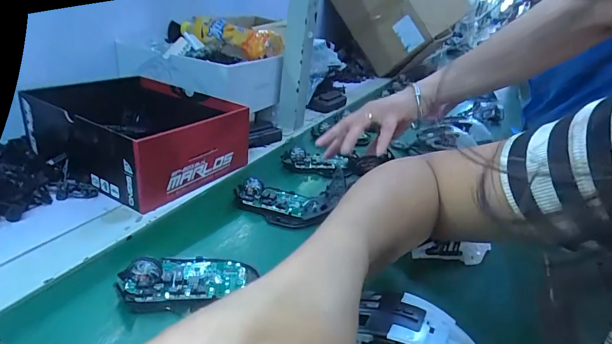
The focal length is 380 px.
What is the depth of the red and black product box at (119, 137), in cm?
53.8
